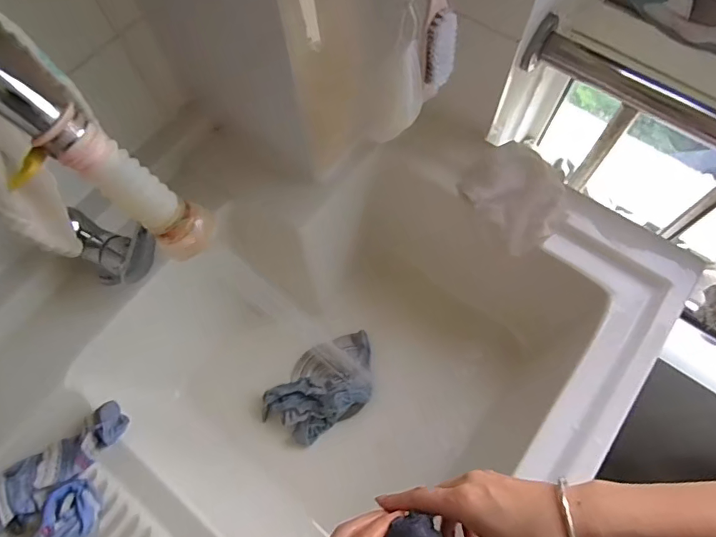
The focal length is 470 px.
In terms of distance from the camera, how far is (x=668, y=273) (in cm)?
53.5

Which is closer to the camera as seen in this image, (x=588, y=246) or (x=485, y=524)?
(x=485, y=524)

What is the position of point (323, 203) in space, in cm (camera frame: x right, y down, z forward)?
(-4.5, -8.5, 62.5)

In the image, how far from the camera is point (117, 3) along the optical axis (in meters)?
0.471

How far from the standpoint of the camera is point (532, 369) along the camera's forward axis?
27.10 inches

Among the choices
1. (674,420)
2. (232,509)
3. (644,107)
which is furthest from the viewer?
(674,420)

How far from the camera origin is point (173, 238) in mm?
315

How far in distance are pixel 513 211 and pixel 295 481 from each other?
0.494 meters

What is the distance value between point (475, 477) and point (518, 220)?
1.039 feet

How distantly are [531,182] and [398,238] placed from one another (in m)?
0.201

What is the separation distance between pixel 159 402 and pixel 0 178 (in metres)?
0.460

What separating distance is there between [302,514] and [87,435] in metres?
0.345

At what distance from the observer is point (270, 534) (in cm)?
66.9

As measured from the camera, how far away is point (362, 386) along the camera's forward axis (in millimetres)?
631

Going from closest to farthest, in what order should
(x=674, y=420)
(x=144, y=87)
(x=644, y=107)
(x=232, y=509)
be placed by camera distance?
(x=644, y=107) < (x=144, y=87) < (x=232, y=509) < (x=674, y=420)

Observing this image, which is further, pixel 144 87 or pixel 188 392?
pixel 188 392

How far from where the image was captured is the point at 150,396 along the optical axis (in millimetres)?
634

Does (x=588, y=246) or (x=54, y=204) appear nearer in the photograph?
(x=54, y=204)

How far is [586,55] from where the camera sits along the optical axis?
51.4cm

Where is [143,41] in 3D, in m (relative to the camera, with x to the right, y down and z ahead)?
(-0.233, -0.247, 0.515)

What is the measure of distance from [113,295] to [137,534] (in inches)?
11.64

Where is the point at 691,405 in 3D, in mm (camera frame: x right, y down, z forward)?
(636, 262, 904)

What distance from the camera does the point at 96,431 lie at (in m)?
0.488
